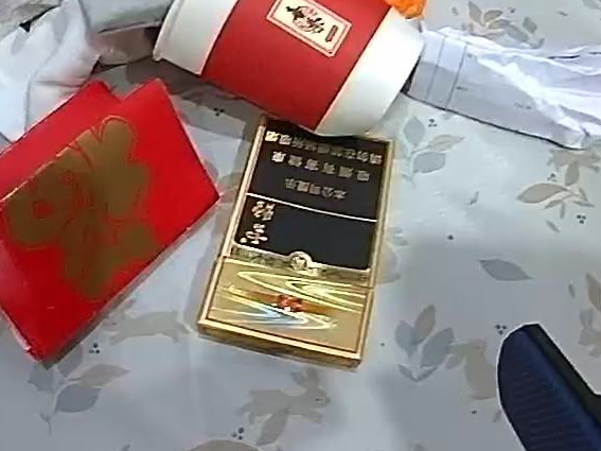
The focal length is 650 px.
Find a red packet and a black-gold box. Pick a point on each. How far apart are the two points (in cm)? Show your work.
Red packet: at (80, 204), depth ≈ 21.2 cm
Black-gold box: at (292, 280), depth ≈ 22.0 cm
Gap across the image ≈ 7.6 cm
Depth gap = 22.0 − 21.2 = 0.8 cm
Total distance = √(gap across the image² + depth gap²) = √(7.6² + 0.8²) = 7.6 cm
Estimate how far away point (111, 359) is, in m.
0.215
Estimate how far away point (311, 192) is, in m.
0.242
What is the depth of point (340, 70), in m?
0.233
